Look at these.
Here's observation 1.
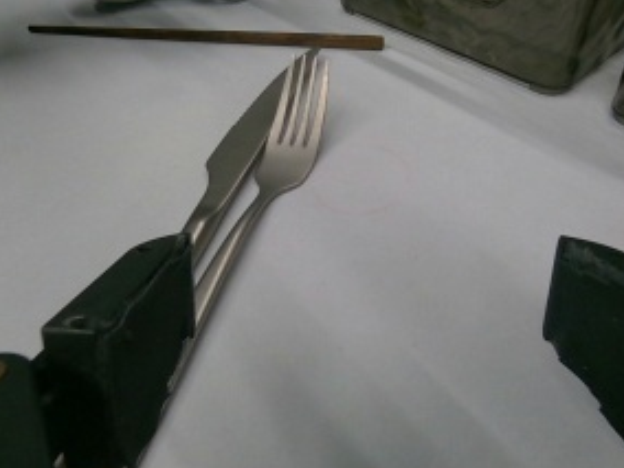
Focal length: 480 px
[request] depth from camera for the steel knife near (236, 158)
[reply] 201 millimeters.
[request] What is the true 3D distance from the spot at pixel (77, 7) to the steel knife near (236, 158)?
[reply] 251 millimeters.
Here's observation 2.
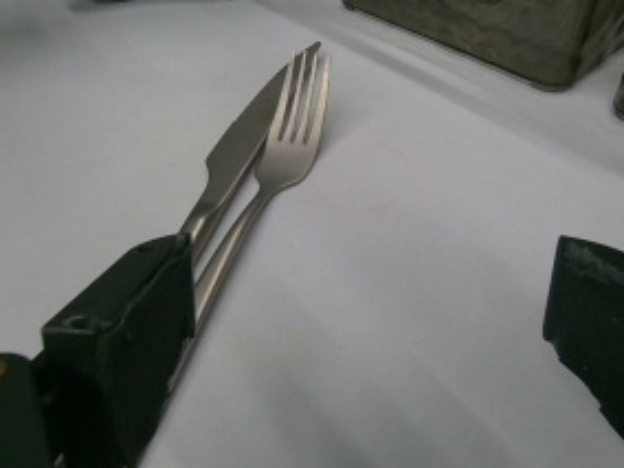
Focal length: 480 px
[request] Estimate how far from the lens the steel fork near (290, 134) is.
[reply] 203 millimeters.
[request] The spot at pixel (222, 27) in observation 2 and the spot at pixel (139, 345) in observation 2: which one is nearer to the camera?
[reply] The spot at pixel (139, 345) in observation 2.
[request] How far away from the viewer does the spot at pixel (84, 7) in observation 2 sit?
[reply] 345 millimeters.
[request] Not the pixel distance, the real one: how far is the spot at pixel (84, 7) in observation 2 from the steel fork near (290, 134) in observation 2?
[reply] 244 millimeters.
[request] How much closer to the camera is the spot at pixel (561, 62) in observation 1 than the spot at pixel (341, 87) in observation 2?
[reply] 37 millimeters.
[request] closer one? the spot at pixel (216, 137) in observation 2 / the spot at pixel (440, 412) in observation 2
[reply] The spot at pixel (440, 412) in observation 2.
